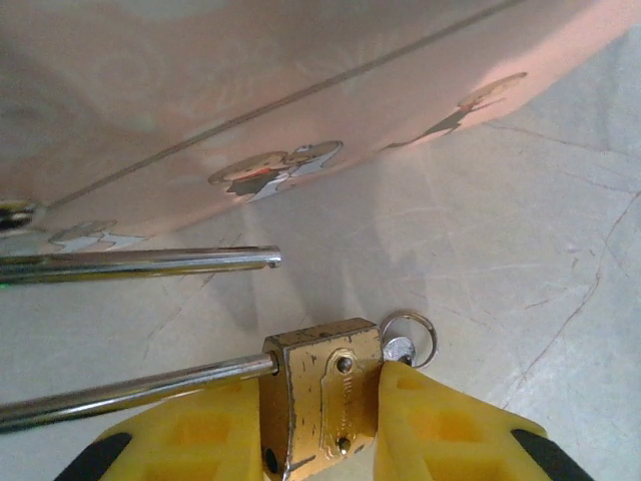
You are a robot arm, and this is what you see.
What's the camera depth reading for the key near [399, 350]? Use centimeters. A rough figure will do. Use a full sentence.

The key near [399, 350] has a depth from the camera of 10 cm.

the depth at the silver shackle near [130, 263]? Use centimeters. A rough figure will do. Use a full sentence.

In this image, the depth of the silver shackle near [130, 263] is roughly 6 cm.

Q: distance between the key near [399, 350] and the silver shackle near [130, 263]? Use centimeters. A rough figure will do. Use a full sentence.

The segment joining the key near [399, 350] and the silver shackle near [130, 263] has a length of 7 cm.

I'm trying to tell which is farther from the camera, pixel [339, 435] or pixel [555, 202]. Use a full sentence.

In this photo, of pixel [339, 435] and pixel [555, 202], the more distant one is pixel [555, 202].

